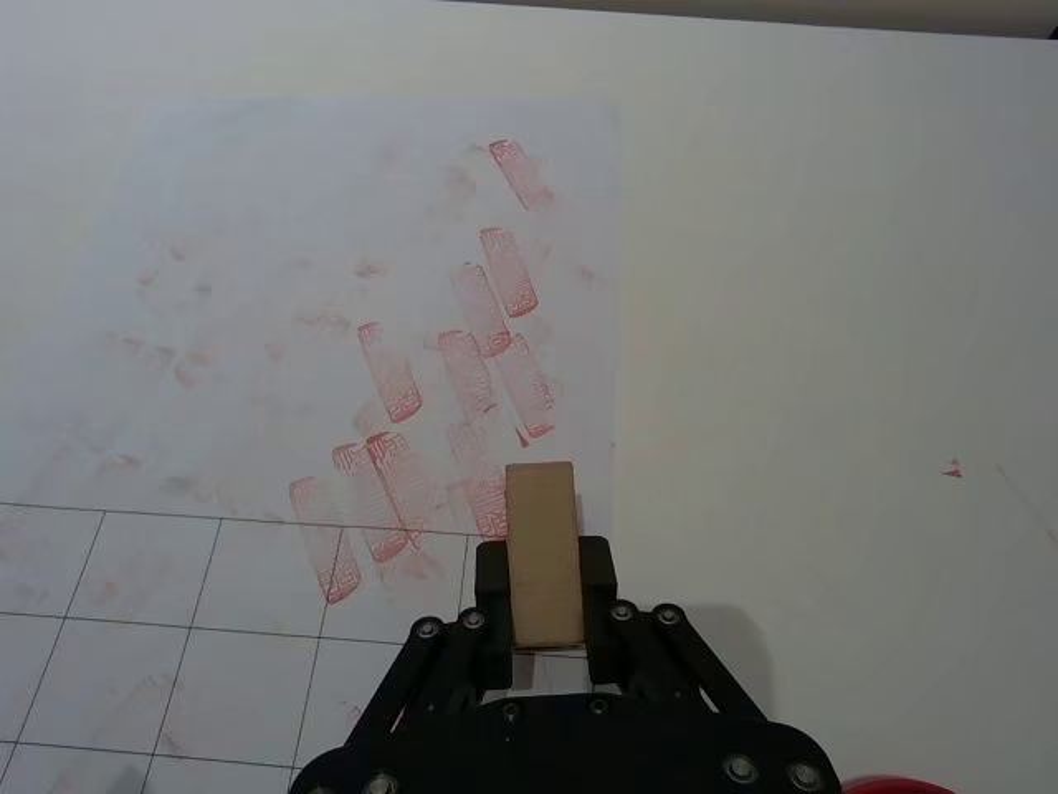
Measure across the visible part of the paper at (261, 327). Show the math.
True size ≈ 17.3 cm
Endpoints: (56, 325), (615, 332)
Size in the image = √((615 - 56)² + (332 - 325)²) = 559 px
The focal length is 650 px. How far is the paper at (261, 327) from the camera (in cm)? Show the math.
Distance from the camera = focal length × true size / size in the image = 650 × 17.3 / 559 = 20.1 cm
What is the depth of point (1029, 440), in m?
0.173
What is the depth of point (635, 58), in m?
0.226
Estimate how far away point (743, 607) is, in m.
0.163
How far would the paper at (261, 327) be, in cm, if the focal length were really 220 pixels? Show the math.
Distance from the camera = focal length × true size / size in the image = 220 × 17.3 / 559 = 6.8 cm
